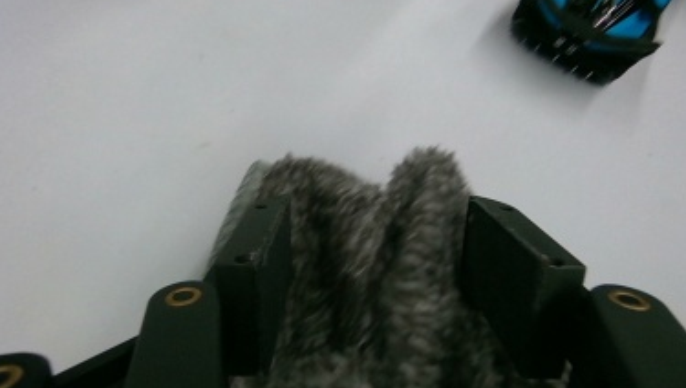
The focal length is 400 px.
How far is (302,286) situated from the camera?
10.6 centimetres

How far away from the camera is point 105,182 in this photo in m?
0.176

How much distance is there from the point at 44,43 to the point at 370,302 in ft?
0.712

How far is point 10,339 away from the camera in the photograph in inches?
5.81

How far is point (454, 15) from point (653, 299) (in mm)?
206

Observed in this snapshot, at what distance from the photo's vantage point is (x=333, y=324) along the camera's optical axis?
105mm

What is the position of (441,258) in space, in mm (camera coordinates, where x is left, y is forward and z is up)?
(-25, 101, -17)

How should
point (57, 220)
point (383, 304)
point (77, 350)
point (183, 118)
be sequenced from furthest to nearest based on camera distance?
point (183, 118) > point (57, 220) > point (77, 350) > point (383, 304)

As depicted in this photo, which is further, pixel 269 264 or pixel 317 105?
pixel 317 105

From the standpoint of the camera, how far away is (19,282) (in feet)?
0.512

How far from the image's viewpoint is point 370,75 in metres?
0.210

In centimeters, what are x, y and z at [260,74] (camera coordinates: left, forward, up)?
(4.2, 20.6, 6.2)

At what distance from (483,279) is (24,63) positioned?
237 mm

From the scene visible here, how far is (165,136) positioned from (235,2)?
92mm

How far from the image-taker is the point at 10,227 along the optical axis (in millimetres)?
165

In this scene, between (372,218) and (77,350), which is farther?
(77,350)

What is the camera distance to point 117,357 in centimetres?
6.4

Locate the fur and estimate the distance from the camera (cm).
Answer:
[377,282], 10.4 cm
